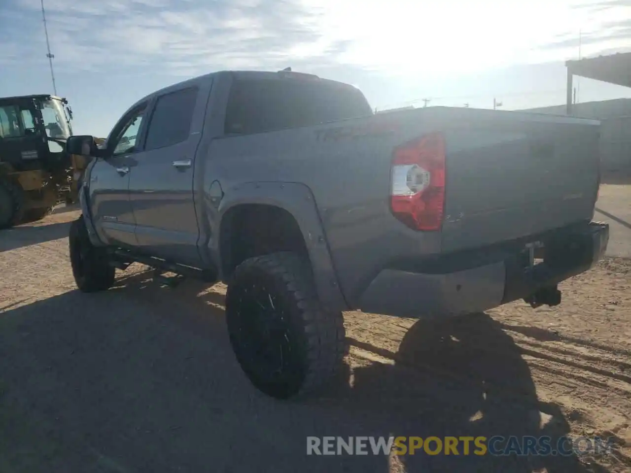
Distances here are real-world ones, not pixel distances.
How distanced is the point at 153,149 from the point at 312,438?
2693mm

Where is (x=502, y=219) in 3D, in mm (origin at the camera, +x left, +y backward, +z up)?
(-933, -2701, 88)

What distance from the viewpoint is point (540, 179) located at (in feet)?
9.51

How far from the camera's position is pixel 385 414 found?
2.96m

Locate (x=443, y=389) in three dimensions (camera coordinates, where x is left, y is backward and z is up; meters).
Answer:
(-0.76, -3.19, -0.90)

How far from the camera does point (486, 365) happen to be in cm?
347

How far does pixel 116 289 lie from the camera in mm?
6062

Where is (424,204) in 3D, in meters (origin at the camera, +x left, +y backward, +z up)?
(-0.49, -2.43, 0.15)

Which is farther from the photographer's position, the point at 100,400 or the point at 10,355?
the point at 10,355

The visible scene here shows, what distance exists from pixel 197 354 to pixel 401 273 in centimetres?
207

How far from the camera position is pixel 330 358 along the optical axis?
2965mm

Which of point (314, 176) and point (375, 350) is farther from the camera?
point (375, 350)

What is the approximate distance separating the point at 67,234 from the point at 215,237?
8152 mm

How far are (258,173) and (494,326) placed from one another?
2.25m

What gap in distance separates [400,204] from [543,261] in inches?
44.7

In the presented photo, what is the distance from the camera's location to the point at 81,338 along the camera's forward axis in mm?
4457

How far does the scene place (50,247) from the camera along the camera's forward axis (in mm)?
9102

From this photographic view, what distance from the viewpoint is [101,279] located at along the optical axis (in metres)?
5.80

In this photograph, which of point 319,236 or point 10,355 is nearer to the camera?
point 319,236

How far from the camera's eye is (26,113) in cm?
1220

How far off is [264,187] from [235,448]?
4.55 ft

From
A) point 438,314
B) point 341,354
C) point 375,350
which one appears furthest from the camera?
point 375,350

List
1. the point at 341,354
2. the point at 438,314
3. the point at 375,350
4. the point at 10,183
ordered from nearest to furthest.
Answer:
the point at 438,314 < the point at 341,354 < the point at 375,350 < the point at 10,183
